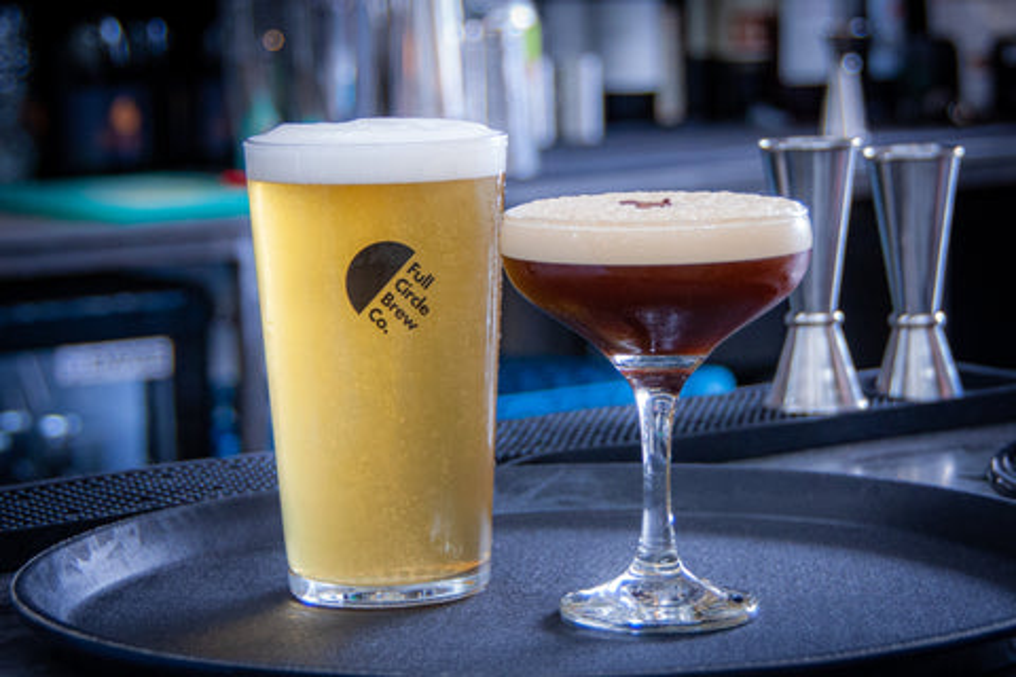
Any idea how wide the cocktail glass near (x=655, y=345) is? Answer: Approximately 0.086 metres
Depth estimate for the stainless steel jigger near (x=820, y=286), please. Answer: Approximately 1.036 metres
Estimate the martini glass stem near (x=657, y=546)'s real width, not how big it looks in the image. Answer: Approximately 0.059 metres
0.17 metres wide hole, the pint glass near (x=379, y=352) pass or not
Return a boolean. Answer: True
How long do you think the stainless steel jigger near (x=820, y=286) is? Answer: Approximately 0.121 metres
